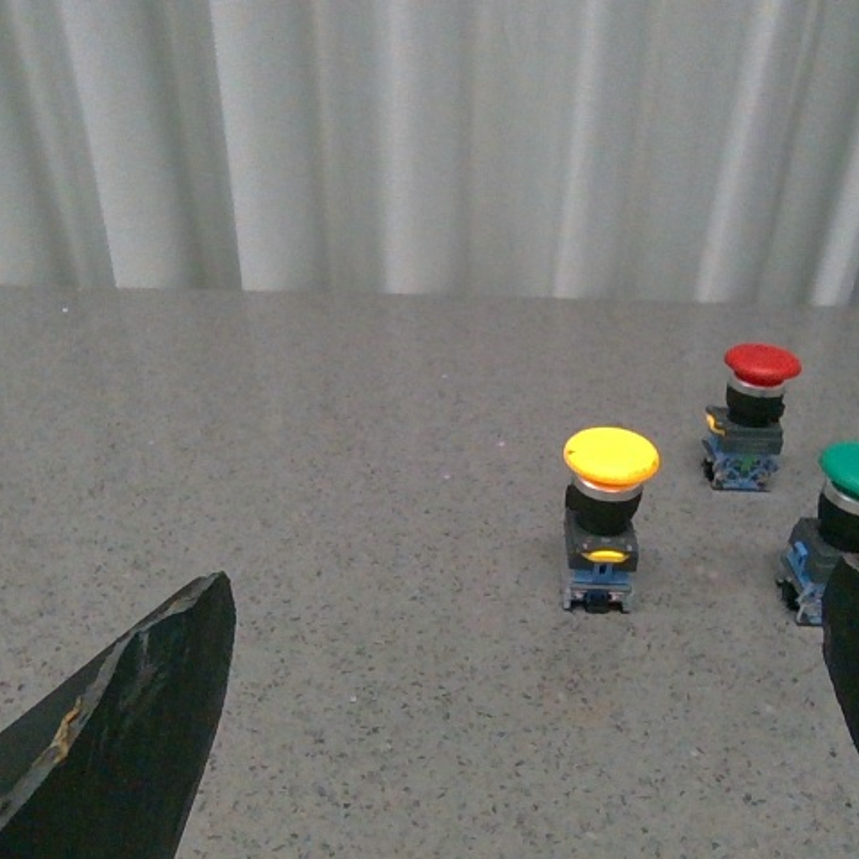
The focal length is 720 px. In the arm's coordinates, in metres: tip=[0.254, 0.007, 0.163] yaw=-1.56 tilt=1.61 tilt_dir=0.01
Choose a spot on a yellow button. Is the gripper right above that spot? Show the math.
Yellow button: pixel (611, 519)
Spot straight below the gripper: below the image
Gap right in the image ≈ 0.060 m
Gap up in the image ≈ 0.164 m
Image right, in the arm's axes = (cos(yaw), sin(yaw)) = (cos(-1.56), sin(-1.56)) = (0.011, -1.000)
Image up, in the arm's axes = (-sin(yaw), cos(yaw)) = (1.000, 0.011)
Move = gap right × image right + gap up × image up = 0.060 × (0.011, -1.000) + 0.164 × (1.000, 0.011) = (0.165, -0.058) m
Target = tip + move = (0.254, 0.007) + (0.165, -0.058) = (0.419, -0.051) m
Distance to move = √(0.165² + (-0.058)²) = 0.175 m
Lined up (within 0.02 m)? 0.175 ≥ 0.02, so no
